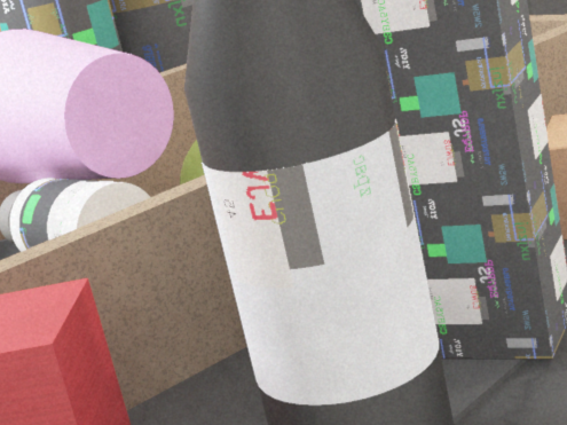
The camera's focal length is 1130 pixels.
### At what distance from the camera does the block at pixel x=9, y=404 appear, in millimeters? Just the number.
339

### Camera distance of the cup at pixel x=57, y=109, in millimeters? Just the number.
529

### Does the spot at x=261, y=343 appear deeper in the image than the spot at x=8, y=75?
no

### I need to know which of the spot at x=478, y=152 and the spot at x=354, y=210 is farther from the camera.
spot at x=478, y=152

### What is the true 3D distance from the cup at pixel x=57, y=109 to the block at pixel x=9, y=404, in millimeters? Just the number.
219

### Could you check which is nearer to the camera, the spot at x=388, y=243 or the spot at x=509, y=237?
spot at x=388, y=243

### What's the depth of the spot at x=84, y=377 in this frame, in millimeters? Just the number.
356

